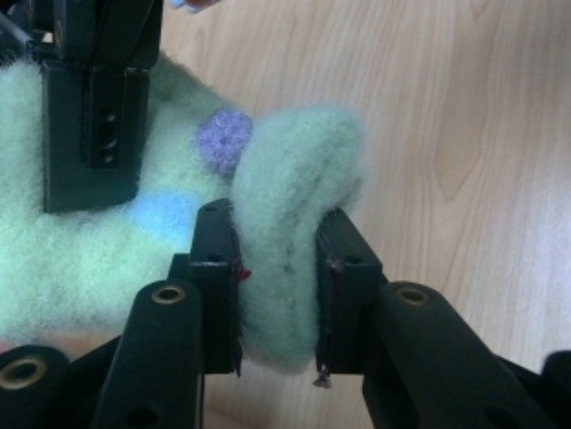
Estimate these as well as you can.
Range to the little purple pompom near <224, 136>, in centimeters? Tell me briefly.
The little purple pompom near <224, 136> sits 9.0 centimeters from the camera.
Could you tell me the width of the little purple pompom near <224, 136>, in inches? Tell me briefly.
The breadth of the little purple pompom near <224, 136> is about 0.5 inches.
